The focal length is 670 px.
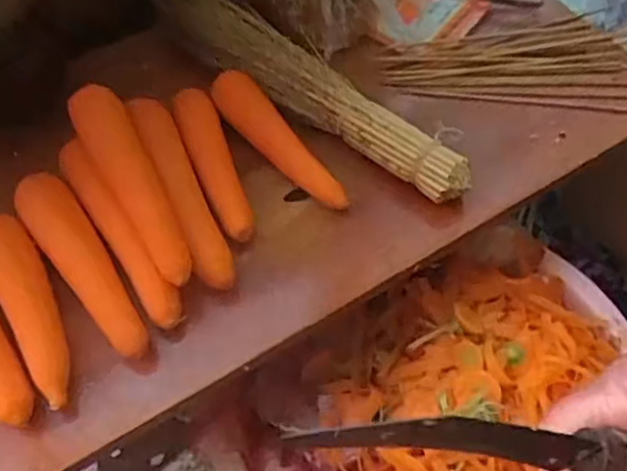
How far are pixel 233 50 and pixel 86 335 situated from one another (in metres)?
0.29

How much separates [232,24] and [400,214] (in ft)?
0.79

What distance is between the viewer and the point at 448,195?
558 millimetres

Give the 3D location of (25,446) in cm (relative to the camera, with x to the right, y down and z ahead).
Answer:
(-20.5, 15.1, 47.6)

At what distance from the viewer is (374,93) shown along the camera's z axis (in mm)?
649

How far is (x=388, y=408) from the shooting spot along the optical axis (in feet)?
1.87

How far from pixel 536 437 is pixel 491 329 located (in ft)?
1.14

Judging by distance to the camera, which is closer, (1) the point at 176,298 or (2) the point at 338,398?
(1) the point at 176,298

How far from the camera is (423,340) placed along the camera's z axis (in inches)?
23.52

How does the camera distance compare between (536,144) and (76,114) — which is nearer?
(76,114)

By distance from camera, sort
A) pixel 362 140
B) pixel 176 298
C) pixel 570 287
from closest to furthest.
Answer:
1. pixel 176 298
2. pixel 362 140
3. pixel 570 287

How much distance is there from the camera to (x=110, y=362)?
520mm

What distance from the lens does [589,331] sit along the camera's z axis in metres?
0.61

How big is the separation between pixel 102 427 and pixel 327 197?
25.0 cm

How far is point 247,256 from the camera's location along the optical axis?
1.827ft

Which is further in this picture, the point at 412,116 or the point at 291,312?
the point at 412,116

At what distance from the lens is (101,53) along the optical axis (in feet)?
2.24

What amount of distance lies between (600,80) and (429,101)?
6.53 inches

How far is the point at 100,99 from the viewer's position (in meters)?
0.53

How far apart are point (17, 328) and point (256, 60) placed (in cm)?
30.6

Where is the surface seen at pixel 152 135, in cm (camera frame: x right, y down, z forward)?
(-13.5, -8.3, 55.8)

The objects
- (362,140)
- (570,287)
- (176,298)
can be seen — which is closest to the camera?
(176,298)

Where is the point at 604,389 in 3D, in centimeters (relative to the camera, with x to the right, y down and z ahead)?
(12.1, 6.4, 27.7)
